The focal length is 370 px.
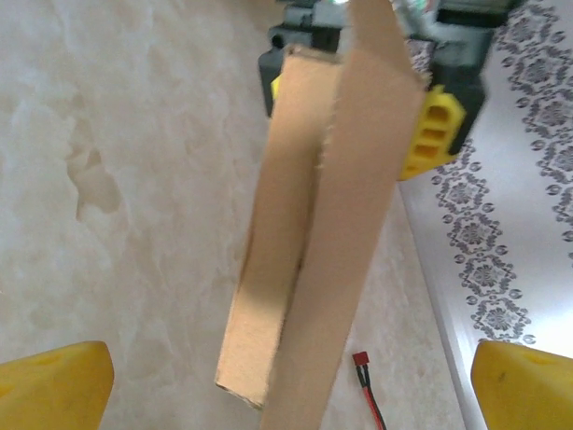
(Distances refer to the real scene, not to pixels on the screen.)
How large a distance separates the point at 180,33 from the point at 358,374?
339 millimetres

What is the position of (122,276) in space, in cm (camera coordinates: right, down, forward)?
(-9.5, 3.6, 21.3)

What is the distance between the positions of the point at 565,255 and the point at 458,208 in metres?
0.138

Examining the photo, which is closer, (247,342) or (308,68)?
(308,68)

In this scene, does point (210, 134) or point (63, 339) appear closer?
point (63, 339)

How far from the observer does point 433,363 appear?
46.1cm

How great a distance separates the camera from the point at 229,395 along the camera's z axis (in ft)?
0.785

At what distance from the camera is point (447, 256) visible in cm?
53.0

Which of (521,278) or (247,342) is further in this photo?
(521,278)

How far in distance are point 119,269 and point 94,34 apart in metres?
0.158

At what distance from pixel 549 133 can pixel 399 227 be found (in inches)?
8.47

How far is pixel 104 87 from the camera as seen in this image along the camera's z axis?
240mm

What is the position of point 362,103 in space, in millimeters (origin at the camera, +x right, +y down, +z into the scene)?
(20, -29, 96)

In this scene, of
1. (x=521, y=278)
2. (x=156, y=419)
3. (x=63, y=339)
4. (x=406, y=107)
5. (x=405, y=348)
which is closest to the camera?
(x=406, y=107)

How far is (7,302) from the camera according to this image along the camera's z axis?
0.170 metres

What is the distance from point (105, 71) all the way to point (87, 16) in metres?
0.039

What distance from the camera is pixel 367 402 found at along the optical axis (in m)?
0.341

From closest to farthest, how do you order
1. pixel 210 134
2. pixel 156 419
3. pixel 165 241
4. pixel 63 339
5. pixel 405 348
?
pixel 63 339
pixel 156 419
pixel 165 241
pixel 210 134
pixel 405 348

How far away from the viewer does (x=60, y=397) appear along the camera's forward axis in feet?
0.243

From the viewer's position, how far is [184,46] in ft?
0.994

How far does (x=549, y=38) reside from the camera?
452mm

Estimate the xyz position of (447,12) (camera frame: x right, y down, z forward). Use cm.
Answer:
(6.1, -7.7, 13.8)

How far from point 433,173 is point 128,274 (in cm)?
46.2
